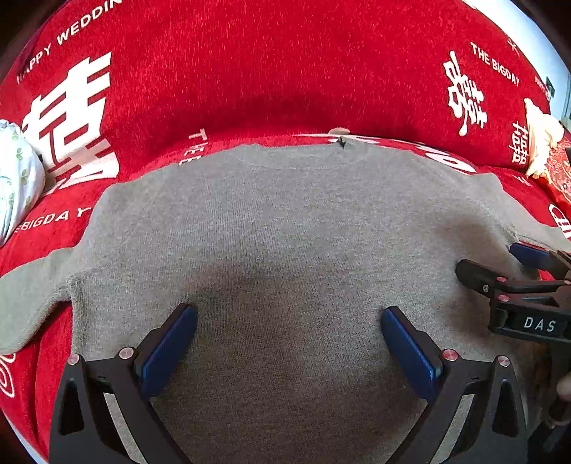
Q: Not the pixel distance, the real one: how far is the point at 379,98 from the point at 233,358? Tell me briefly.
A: ~408 mm
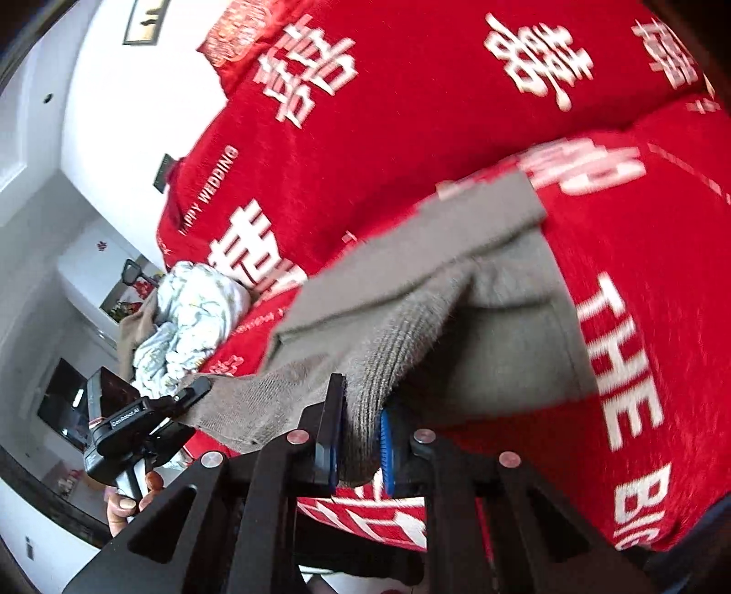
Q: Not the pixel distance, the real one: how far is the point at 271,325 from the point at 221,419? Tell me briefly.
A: ~437 mm
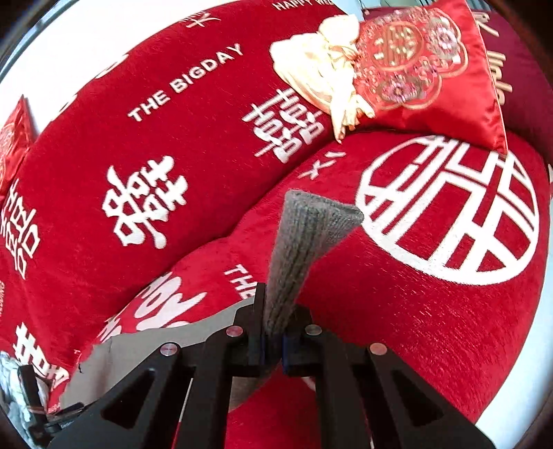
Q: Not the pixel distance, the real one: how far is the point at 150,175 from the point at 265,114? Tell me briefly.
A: ~274 mm
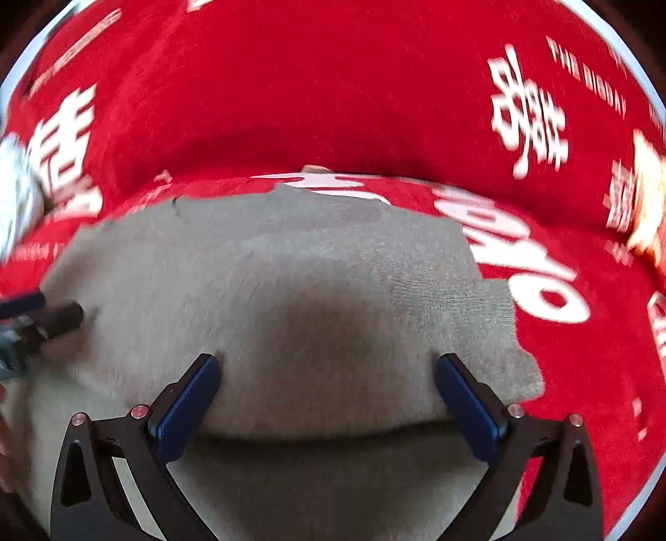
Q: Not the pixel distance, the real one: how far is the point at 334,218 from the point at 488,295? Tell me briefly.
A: ~135 mm
